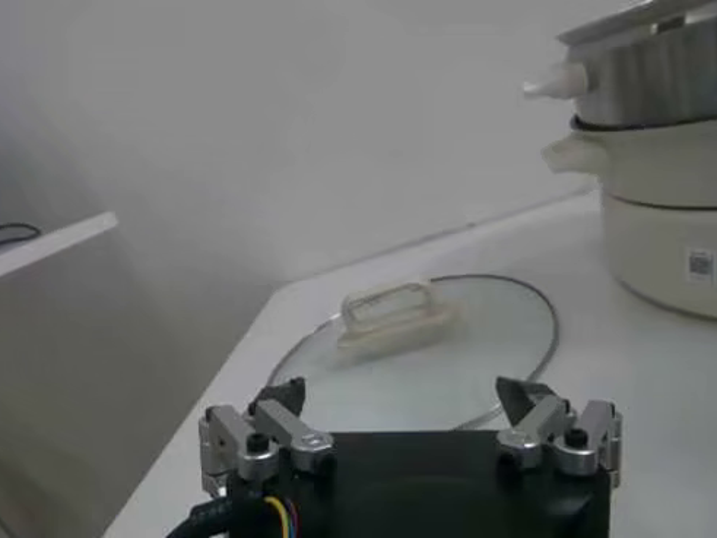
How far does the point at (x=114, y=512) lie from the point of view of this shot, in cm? 109.5 centimetres
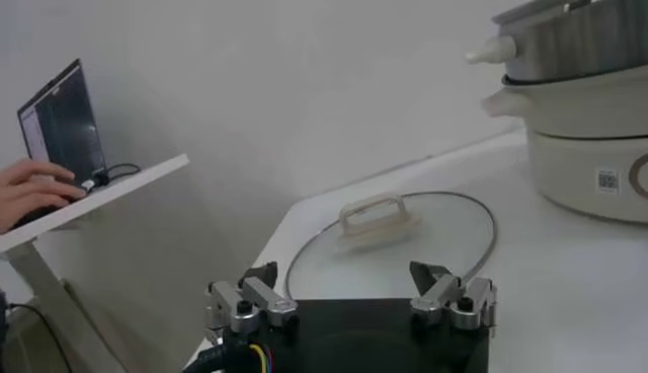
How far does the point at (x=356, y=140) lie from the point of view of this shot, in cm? 73.2 centimetres
